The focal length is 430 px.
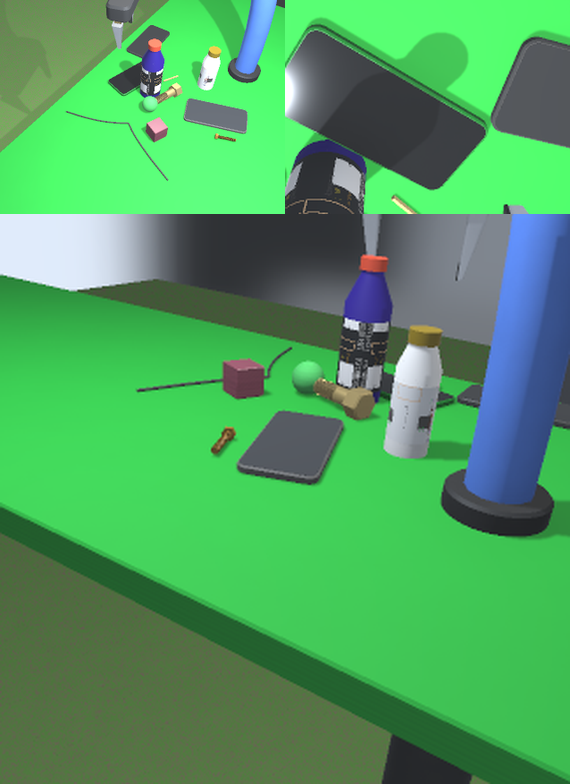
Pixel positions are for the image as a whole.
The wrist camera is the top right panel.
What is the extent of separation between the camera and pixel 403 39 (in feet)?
0.919

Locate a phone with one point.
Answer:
[374, 109]

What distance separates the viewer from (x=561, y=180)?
351mm

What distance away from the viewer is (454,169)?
32.7 cm

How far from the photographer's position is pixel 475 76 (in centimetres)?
29.8

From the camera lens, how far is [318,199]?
0.852ft
